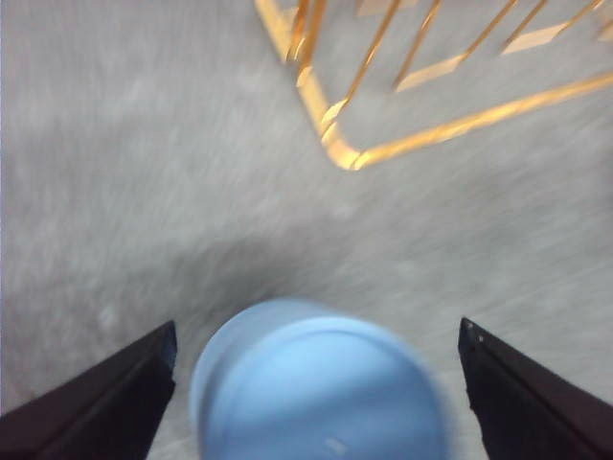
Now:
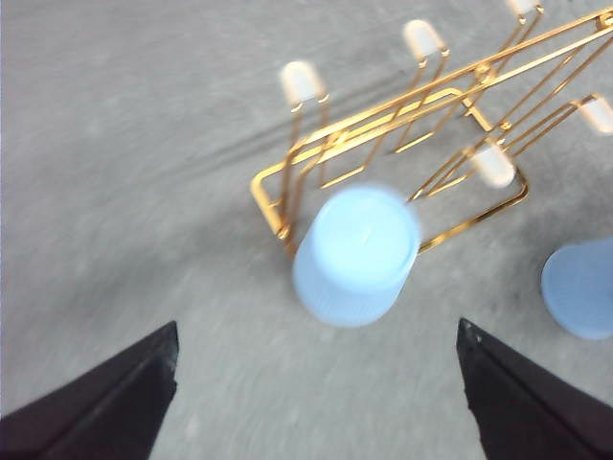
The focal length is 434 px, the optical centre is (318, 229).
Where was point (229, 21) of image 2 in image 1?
out of view
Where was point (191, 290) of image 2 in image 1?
[140, 113]
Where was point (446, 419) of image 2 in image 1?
hidden
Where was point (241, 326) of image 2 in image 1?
[213, 176]
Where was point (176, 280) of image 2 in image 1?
[119, 94]
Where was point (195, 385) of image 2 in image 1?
[126, 251]
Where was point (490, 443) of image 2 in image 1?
on the gripper
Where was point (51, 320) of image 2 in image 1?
out of view
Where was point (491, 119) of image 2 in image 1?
out of view
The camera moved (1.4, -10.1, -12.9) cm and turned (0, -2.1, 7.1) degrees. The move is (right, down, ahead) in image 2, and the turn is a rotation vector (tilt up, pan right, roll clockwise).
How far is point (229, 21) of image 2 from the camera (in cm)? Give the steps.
In image 1: out of view, so can't triangulate
Depth: about 44.4 cm
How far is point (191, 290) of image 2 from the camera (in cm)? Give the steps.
In image 1: (140, 113)
Lens distortion: small
With the camera's turn undone = (140, 113) rotated by (0, 2.1, -7.1) degrees = (146, 136)
Parallax in y = 136 - 290 = -154 px
Pixels from centre = 136 - 229 = -93 px
Depth = (focal length * move down - pixels from centre * move ahead) / parallax = (434 * (-10.1) - (-93) * (-12.9)) / (-154) = (-4383.4 - 1199.7) / (-154) = -5583.1 / (-154) = 36.3 cm
